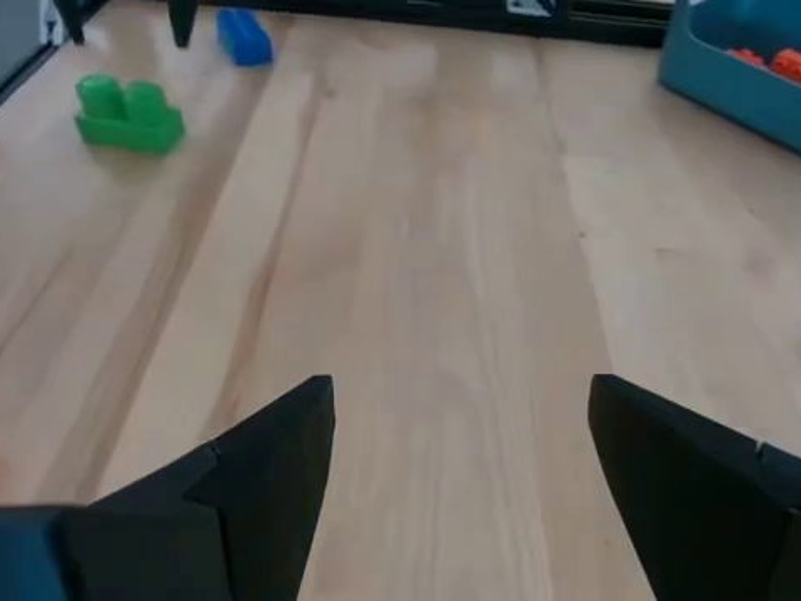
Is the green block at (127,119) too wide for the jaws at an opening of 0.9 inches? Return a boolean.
True
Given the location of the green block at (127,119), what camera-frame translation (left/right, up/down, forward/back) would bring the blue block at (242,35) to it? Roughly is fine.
Left by 2 inches, down by 4 inches, back by 3 inches.
